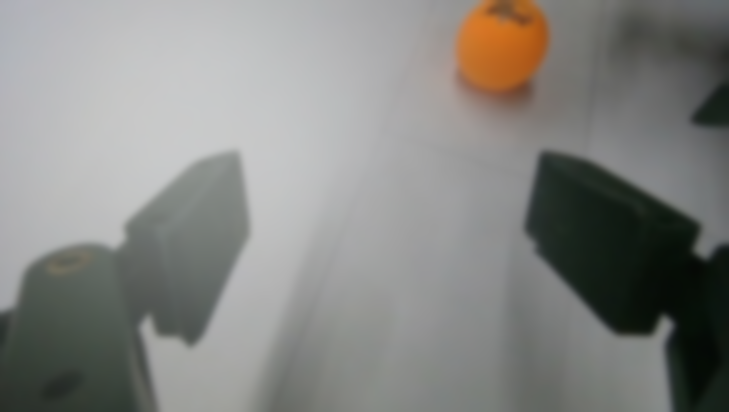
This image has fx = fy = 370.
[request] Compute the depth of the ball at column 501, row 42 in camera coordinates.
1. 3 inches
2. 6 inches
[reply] 2
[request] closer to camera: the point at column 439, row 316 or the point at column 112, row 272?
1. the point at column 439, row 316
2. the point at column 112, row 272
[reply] 2
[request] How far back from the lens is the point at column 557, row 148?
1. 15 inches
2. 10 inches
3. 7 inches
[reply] 3
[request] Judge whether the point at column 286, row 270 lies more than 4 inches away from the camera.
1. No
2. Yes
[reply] 2
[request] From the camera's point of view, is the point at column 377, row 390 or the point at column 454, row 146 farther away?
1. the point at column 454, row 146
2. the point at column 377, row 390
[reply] 1
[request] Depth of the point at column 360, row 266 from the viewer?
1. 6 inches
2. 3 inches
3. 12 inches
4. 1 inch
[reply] 1
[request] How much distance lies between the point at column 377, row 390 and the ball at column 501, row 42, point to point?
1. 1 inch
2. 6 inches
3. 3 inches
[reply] 2
